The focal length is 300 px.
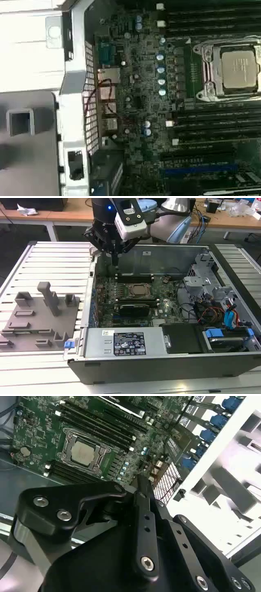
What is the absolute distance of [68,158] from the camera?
8.37 inches

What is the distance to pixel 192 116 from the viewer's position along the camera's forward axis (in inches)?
13.80

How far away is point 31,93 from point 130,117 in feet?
0.42

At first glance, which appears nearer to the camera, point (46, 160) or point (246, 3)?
point (246, 3)

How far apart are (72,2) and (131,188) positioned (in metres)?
0.22

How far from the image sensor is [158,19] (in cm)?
34.5

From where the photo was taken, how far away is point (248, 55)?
33.6cm

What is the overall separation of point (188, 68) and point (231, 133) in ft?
0.30

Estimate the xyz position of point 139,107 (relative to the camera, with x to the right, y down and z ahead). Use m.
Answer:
(0.011, 0.011, 0.356)

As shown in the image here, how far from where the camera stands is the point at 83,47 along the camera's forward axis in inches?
8.89

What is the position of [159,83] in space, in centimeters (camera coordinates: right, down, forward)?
(3.5, -1.7, 34.7)

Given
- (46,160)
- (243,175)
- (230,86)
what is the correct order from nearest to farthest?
1. (243,175)
2. (230,86)
3. (46,160)

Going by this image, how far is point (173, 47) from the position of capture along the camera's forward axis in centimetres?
35.2

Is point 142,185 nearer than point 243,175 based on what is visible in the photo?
No

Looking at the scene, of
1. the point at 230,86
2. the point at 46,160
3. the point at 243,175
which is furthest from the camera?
the point at 46,160

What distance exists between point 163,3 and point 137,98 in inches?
4.60

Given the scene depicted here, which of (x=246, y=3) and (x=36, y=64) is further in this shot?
(x=36, y=64)

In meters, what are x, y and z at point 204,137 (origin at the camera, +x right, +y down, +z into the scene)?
(0.088, 0.047, 0.350)

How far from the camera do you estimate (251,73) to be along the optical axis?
337 mm

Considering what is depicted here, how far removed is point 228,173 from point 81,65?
211mm

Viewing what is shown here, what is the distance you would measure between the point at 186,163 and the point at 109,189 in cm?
12.5

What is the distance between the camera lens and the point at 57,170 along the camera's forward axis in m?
0.38

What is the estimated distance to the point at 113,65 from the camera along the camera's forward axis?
35.6 centimetres
